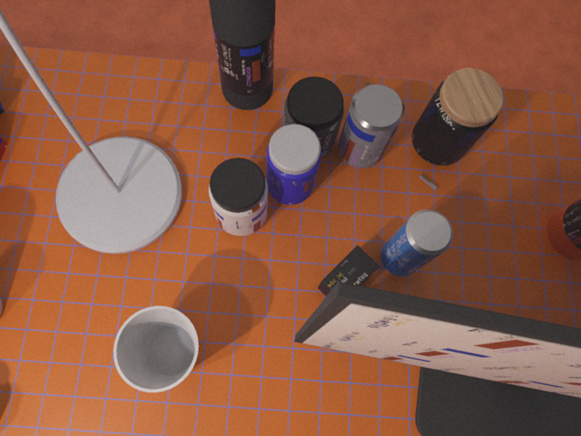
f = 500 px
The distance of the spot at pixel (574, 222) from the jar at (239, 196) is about 43 cm.
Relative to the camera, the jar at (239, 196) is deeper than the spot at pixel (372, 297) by 34 cm.
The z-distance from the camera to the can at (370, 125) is 60 cm.
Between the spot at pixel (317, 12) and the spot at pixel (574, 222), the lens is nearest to the spot at pixel (574, 222).
